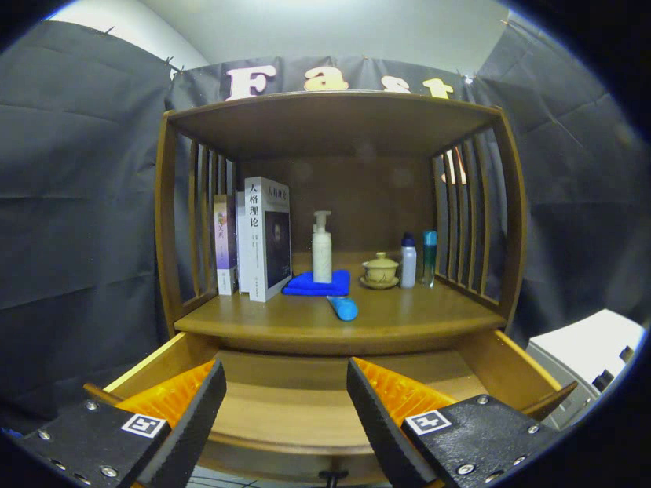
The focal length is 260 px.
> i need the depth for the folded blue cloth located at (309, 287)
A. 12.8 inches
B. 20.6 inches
B
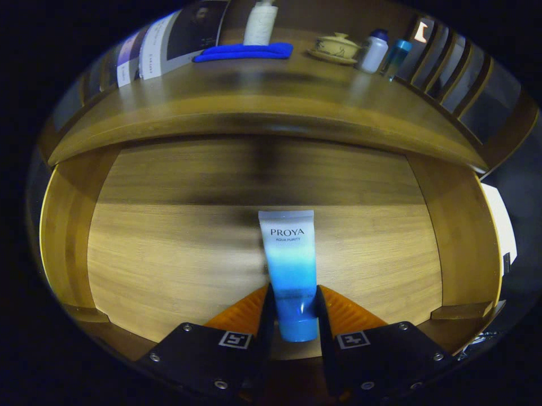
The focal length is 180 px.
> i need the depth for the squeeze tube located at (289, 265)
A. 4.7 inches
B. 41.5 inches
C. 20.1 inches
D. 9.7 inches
A
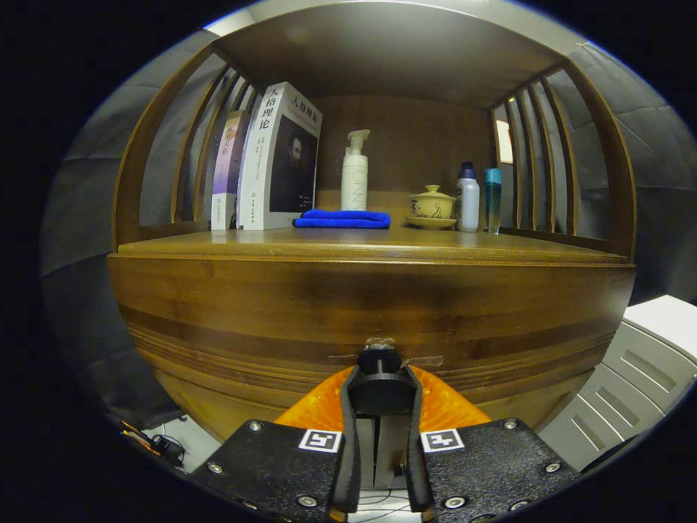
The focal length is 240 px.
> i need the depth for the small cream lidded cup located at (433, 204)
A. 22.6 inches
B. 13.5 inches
B
